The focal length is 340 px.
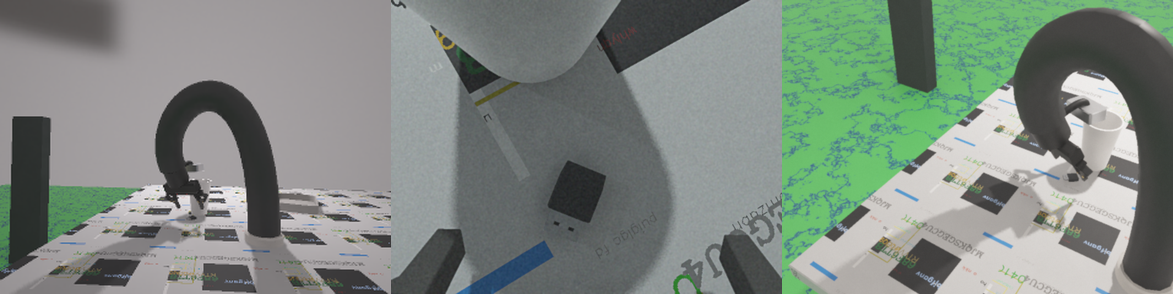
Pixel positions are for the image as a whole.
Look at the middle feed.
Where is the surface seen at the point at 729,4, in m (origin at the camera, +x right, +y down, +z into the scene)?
(0.064, -0.063, 0.150)

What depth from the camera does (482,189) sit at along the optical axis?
0.135 metres

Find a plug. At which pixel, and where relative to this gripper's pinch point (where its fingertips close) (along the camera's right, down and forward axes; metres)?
(573, 201), offset (-0.006, -0.009, 0.029)

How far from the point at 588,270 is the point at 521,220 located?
34mm

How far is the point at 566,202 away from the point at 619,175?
0.085 feet

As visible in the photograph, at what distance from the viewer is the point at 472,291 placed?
5.23 inches

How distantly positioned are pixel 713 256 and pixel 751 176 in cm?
3.9

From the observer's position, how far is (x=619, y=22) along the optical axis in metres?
0.144

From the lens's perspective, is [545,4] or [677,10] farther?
[677,10]

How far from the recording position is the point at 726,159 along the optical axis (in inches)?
5.77

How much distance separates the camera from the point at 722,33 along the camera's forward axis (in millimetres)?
149

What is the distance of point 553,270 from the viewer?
137 mm

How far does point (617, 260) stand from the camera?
0.458 ft

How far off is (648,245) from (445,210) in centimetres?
8.4

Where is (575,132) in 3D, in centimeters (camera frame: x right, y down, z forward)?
(-0.5, -0.6, 14.0)

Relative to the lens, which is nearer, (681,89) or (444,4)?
(444,4)

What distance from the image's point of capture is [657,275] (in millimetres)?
141
